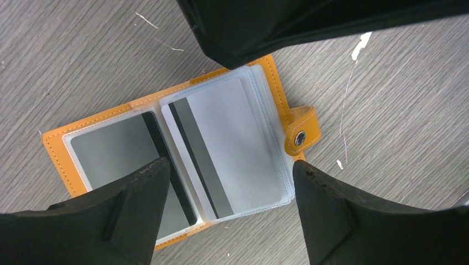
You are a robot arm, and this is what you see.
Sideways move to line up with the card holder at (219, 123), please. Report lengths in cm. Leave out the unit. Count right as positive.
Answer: -0.7
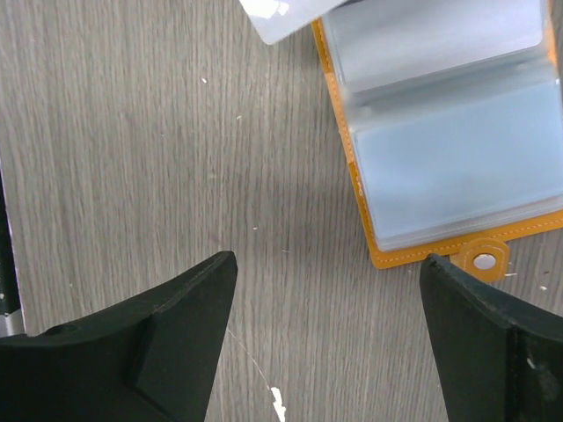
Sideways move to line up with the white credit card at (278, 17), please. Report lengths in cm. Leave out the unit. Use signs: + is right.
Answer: -1.3
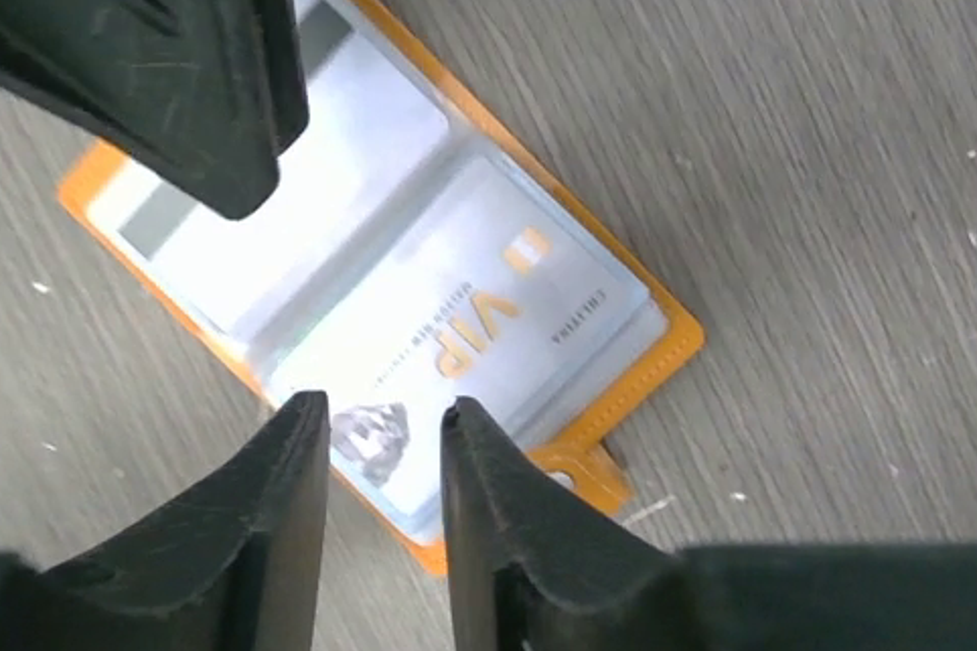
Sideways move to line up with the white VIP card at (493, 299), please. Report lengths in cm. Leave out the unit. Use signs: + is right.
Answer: 2.9
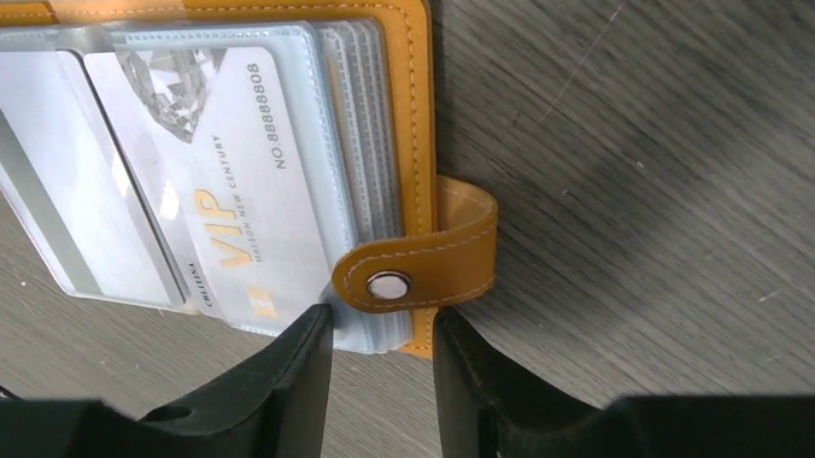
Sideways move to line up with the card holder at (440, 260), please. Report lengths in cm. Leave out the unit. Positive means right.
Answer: 1.3
